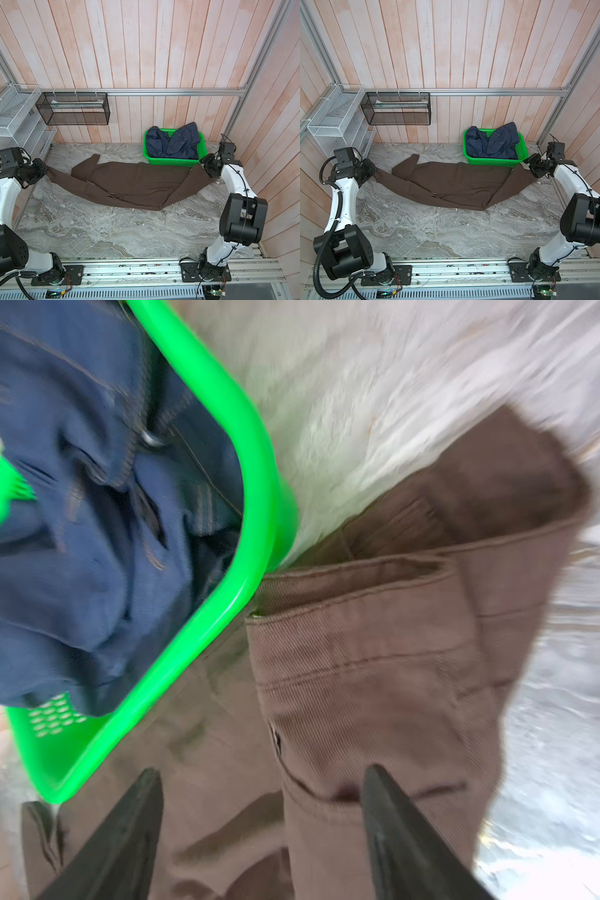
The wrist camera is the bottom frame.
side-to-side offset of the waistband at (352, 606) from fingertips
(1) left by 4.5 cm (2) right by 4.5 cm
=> 2
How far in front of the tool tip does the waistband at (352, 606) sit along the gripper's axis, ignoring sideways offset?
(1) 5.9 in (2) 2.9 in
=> 2
